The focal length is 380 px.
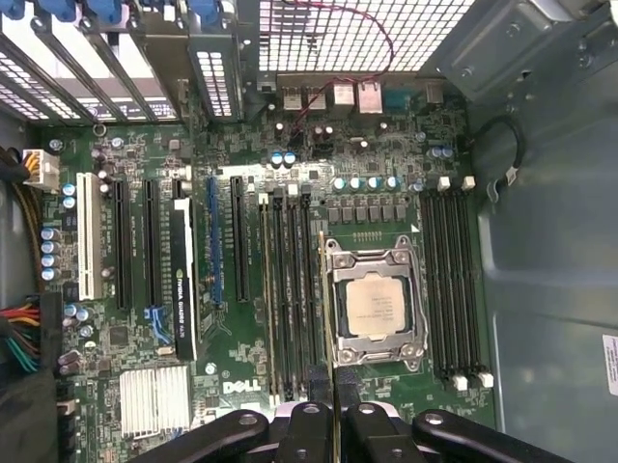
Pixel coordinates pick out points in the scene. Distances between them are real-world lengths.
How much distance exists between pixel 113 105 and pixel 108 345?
163 mm

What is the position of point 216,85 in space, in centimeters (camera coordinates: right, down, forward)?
(-5.4, -9.1, 22.7)

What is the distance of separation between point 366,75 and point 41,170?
0.226 m

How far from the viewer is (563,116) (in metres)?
0.217

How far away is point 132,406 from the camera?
25.3 centimetres

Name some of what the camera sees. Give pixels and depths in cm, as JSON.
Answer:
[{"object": "memory sockets", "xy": [291, 290], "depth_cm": 28.0}, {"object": "processor socket", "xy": [376, 304], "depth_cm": 28.2}]

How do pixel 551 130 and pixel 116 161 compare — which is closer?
pixel 551 130

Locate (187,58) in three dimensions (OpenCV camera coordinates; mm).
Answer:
(-62, -92, 196)

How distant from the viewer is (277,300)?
0.913 feet

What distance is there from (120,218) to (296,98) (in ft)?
0.498

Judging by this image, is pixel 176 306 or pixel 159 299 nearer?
pixel 176 306

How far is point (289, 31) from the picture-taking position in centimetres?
20.8

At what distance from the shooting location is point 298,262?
0.283m

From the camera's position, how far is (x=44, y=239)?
0.850 feet

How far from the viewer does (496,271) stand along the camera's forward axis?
0.290m

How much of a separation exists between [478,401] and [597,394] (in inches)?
3.98

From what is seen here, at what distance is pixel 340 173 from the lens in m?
0.293

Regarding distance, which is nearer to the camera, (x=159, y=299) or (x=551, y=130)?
(x=551, y=130)
